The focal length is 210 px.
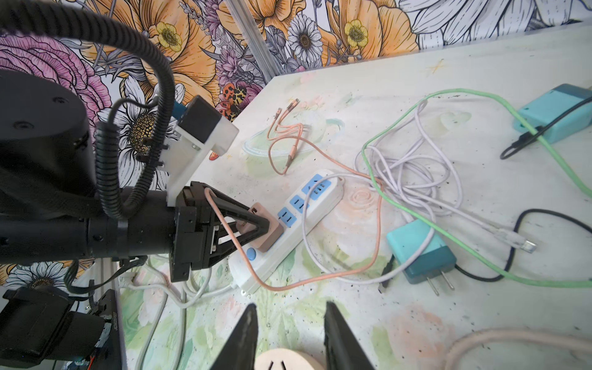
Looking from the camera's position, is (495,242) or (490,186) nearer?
(495,242)

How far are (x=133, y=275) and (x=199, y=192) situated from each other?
0.366 m

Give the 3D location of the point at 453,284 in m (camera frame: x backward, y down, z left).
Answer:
(-0.184, 0.074, -0.145)

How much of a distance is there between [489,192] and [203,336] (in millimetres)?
371

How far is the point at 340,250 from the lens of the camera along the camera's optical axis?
252mm

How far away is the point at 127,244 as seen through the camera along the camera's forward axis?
0.168 metres

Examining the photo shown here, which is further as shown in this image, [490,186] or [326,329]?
[490,186]

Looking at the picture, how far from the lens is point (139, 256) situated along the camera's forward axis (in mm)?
186

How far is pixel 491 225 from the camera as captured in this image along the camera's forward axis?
180mm

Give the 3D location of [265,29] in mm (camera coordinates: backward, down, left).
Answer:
(-666, -500, 78)

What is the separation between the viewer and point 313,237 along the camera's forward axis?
28.2cm

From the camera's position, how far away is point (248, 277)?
0.258 m

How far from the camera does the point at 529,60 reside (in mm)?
275

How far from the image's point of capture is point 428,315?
18.0 centimetres

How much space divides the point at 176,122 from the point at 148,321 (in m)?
0.333

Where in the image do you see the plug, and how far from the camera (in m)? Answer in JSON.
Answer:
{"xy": [270, 238], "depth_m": 0.259}

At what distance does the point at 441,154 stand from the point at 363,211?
0.334 feet

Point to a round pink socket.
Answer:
(281, 360)

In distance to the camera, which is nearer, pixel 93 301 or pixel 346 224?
pixel 346 224
